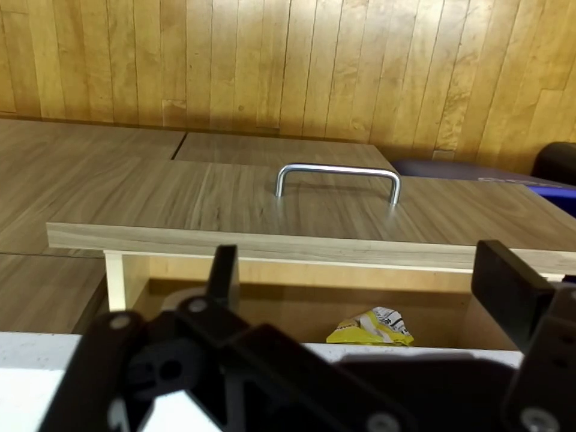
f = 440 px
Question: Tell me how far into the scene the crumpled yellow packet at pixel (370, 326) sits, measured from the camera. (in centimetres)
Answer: about 45.4 cm

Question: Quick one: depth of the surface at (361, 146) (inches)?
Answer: about 40.6 in

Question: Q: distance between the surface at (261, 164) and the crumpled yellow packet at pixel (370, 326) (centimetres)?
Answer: about 44.2 cm

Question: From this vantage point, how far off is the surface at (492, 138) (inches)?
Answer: about 45.5 in

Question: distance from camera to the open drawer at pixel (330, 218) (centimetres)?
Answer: about 35.6 cm

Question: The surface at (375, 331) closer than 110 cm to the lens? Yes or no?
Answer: yes

